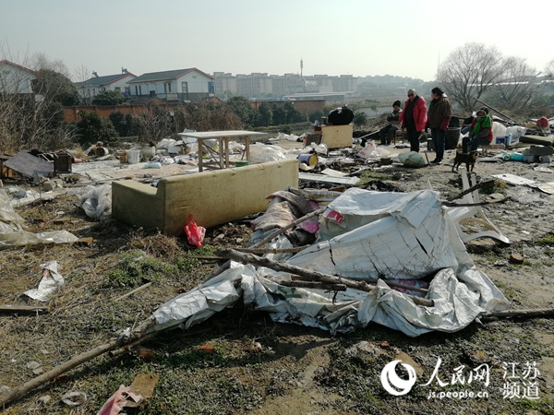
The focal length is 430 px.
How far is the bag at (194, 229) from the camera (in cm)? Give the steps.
Edges: (191, 213), (191, 245)
Actual size ≈ 32.3 cm
Apparent size = 245 - 213 = 32 px
Distance = focal length × actual size / apparent size = 430 × 32.3 / 32 = 434.0 cm
